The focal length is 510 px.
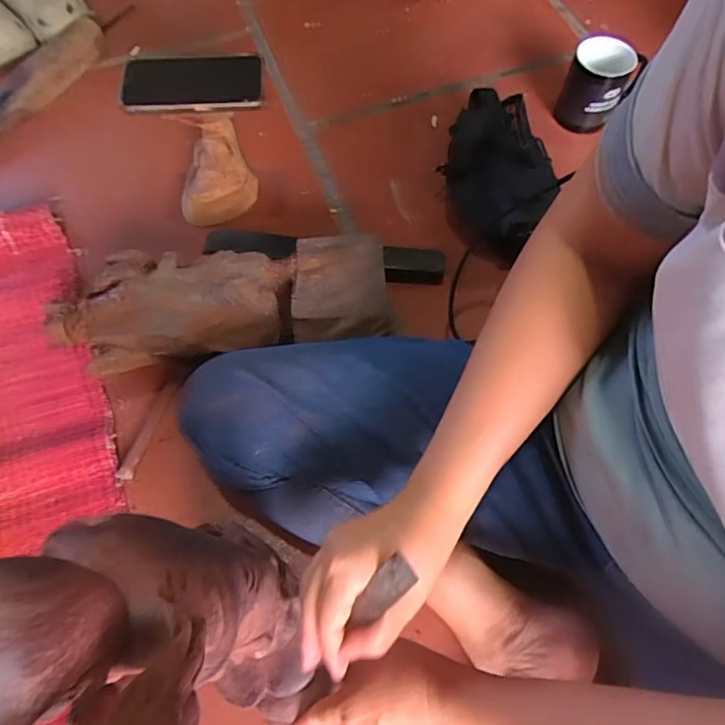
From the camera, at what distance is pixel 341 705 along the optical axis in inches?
14.77

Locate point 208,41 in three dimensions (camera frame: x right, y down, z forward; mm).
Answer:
(-249, -518, 830)

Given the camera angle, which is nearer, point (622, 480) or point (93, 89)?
point (622, 480)

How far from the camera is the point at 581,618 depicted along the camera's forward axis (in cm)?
44.0

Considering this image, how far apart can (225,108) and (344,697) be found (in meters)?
0.548

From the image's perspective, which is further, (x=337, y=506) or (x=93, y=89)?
(x=93, y=89)

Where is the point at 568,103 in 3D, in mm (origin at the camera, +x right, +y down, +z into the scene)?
(288, -363, 718)

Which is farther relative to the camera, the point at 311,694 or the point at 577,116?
the point at 577,116

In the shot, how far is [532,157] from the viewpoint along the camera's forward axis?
62.2 centimetres

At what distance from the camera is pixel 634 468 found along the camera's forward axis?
0.294 metres

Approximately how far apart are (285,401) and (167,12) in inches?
30.19

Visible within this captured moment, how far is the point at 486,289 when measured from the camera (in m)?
0.649

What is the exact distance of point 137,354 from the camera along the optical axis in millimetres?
530

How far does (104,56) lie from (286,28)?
38.7 centimetres

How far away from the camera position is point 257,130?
2.459 feet

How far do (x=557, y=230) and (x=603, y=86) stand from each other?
51.4 centimetres

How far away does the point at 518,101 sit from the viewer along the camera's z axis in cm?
69.4

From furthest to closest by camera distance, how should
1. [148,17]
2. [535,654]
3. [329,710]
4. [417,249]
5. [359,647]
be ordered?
[148,17]
[417,249]
[535,654]
[329,710]
[359,647]

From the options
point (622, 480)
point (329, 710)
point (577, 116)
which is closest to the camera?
point (622, 480)

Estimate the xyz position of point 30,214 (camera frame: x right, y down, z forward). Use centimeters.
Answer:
(-41.8, -18.6, 64.6)

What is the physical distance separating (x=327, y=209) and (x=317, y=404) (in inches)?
14.51

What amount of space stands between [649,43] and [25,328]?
1.222m

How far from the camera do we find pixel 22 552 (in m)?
0.515
